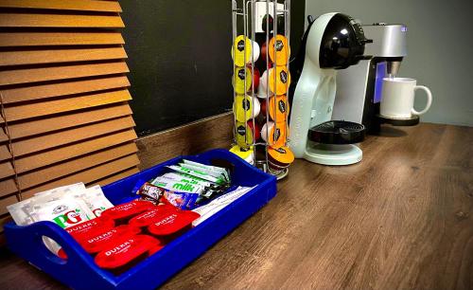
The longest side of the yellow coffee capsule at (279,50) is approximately 4.8 cm.
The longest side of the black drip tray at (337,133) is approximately 10.6 cm.
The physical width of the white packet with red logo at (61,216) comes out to 6.2 cm.
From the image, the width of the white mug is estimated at 11.4 cm.
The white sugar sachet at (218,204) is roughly 1.7 cm across.
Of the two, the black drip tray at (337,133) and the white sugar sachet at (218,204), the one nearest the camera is the white sugar sachet.
